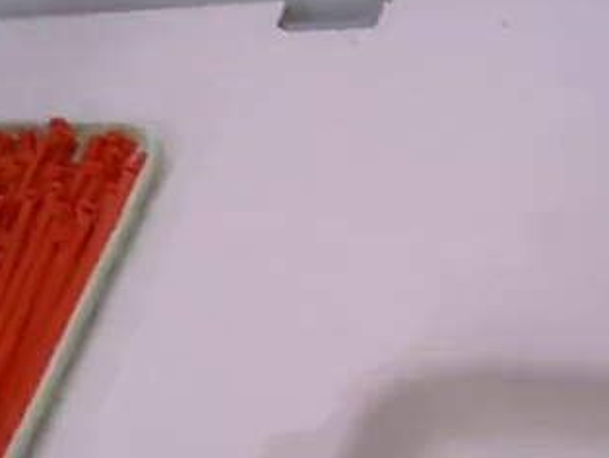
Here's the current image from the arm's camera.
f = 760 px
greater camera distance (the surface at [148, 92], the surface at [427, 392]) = The surface at [148, 92].
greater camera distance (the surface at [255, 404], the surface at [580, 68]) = The surface at [580, 68].
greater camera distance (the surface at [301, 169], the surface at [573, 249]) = The surface at [301, 169].
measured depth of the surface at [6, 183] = 43 cm.
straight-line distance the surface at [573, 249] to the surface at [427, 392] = 10 cm.
